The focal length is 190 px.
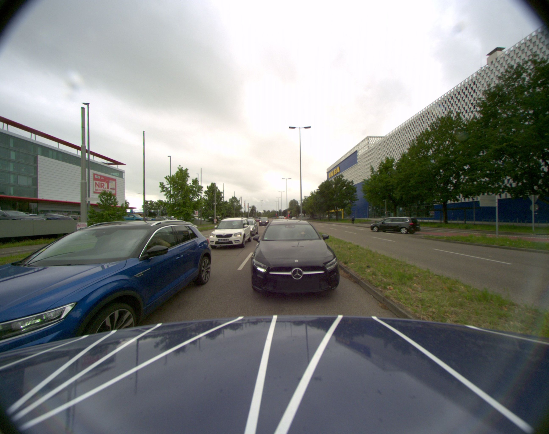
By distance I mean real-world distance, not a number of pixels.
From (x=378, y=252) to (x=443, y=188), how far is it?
2790 centimetres

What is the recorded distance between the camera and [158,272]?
290 cm

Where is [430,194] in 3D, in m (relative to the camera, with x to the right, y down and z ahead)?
(23.54, -3.68, 29.24)

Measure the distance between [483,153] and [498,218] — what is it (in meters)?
18.8

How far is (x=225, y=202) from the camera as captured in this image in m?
49.8

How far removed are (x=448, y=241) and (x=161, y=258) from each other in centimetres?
1588

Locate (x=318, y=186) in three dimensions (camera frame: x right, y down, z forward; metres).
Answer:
(14.35, -10.91, 64.57)

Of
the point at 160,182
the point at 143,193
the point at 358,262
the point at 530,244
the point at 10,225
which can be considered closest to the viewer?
the point at 358,262

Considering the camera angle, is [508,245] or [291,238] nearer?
[291,238]

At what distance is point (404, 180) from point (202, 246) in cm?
3536

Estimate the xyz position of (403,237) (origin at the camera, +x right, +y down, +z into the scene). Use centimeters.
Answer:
(1104, 154, 1664)

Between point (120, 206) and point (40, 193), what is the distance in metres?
72.0

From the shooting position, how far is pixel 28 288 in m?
2.06

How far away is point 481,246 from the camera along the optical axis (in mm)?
10423

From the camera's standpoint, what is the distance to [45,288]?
2.05 meters

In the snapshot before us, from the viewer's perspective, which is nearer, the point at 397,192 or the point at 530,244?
the point at 530,244

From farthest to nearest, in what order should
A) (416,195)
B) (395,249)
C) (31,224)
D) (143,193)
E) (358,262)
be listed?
(416,195), (143,193), (31,224), (395,249), (358,262)

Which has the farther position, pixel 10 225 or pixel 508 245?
pixel 10 225

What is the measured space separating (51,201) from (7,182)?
9210 millimetres

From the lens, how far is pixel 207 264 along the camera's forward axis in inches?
193

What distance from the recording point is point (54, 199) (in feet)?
211

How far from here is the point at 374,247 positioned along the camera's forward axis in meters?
9.99

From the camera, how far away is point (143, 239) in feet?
10.1
